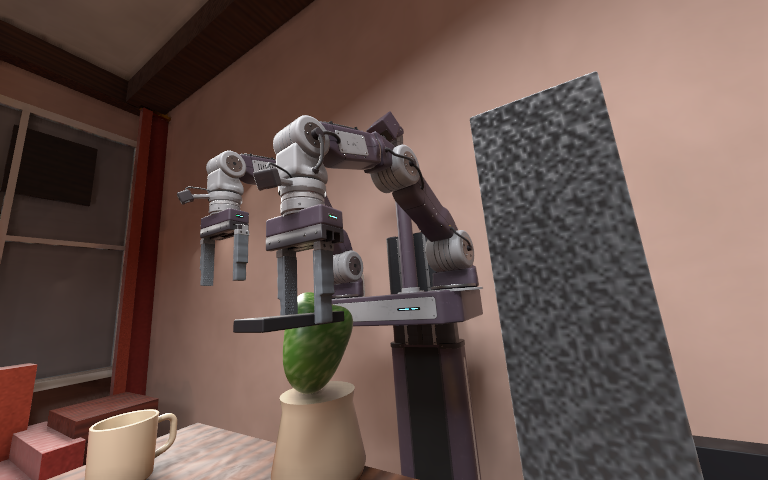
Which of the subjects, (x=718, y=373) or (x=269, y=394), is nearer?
(x=718, y=373)

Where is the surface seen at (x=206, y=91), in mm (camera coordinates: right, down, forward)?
(-1495, -1251, 2438)

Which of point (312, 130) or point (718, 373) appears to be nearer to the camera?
point (312, 130)

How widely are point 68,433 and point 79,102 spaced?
8.286ft

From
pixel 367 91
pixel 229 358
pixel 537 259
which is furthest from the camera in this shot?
pixel 229 358

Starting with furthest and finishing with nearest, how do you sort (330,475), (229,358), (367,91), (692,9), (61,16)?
1. (61,16)
2. (229,358)
3. (367,91)
4. (692,9)
5. (330,475)

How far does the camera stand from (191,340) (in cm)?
203.8

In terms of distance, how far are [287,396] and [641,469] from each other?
0.456 meters

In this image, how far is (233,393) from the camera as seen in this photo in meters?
1.732

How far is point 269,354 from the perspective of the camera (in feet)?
5.321

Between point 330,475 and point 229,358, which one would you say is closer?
point 330,475

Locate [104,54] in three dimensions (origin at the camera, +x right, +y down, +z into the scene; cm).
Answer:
(-230.3, -152.9, 238.5)

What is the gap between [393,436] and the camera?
118.8 cm

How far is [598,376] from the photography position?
0.179 m

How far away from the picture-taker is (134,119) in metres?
2.745

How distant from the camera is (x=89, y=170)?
2.364 metres

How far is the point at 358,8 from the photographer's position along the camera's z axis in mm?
1640

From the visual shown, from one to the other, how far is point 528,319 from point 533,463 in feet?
0.301

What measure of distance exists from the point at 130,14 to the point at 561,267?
3.175 meters

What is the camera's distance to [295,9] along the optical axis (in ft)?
6.237

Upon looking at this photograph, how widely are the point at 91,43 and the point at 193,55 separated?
0.891m

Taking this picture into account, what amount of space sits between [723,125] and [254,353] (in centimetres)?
216.0

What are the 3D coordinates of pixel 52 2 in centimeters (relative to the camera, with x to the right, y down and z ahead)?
(-225.8, -161.8, 197.1)
